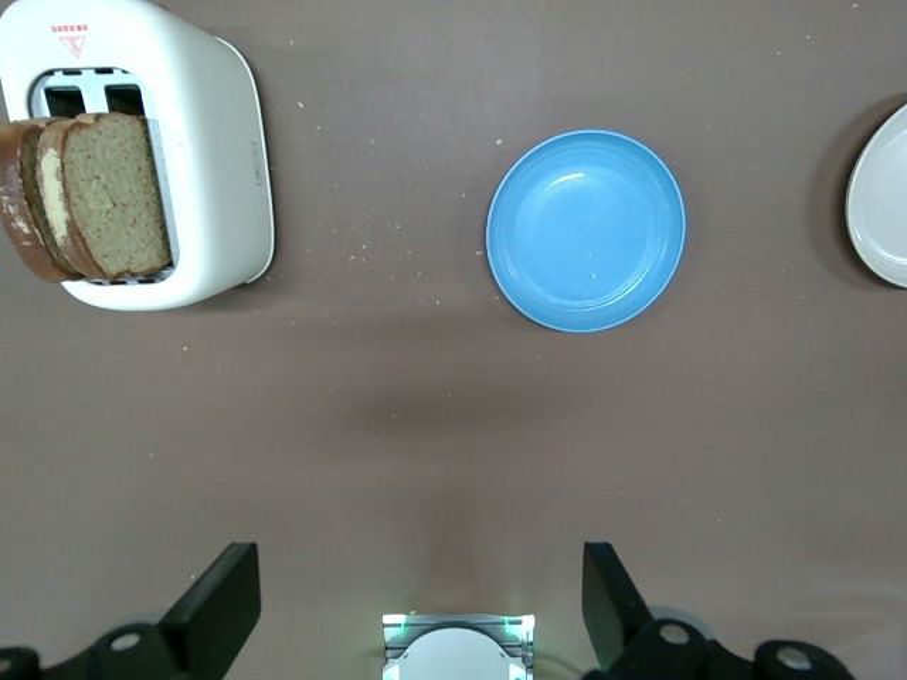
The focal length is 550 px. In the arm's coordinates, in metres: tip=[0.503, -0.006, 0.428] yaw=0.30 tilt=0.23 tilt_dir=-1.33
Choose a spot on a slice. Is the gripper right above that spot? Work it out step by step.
Slice: pixel (95, 159)
Going straight down, the gripper lands at: (452, 275)
Gap right in the image ≈ -0.223 m
Gap up in the image ≈ 0.120 m
Image right, in the arm's axes = (cos(yaw), sin(yaw)) = (cos(0.30), sin(0.30)) = (0.955, 0.296)
Image up, in the arm's axes = (-sin(yaw), cos(yaw)) = (-0.296, 0.955)
Move = gap right × image right + gap up × image up = -0.223 × (0.955, 0.296) + 0.120 × (-0.296, 0.955) = (-0.248, 0.049) m
New position = tip + move = (0.503, -0.006) + (-0.248, 0.049) = (0.255, 0.043) m
Distance to move = √((-0.248)² + 0.049²) = 0.253 m
Lined up (within 0.02 m)? 0.253 ≥ 0.02, so no
